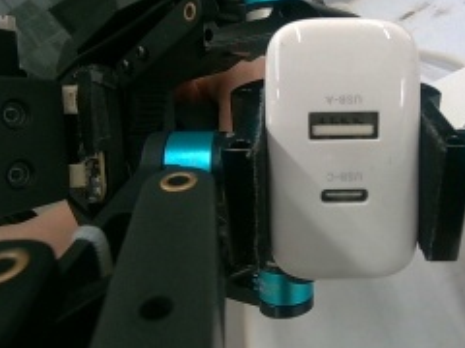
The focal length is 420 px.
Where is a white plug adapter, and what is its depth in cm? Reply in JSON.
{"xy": [341, 84], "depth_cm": 9.0}
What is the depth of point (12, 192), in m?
0.134
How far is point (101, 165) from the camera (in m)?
0.146
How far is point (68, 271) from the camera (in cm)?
6.4
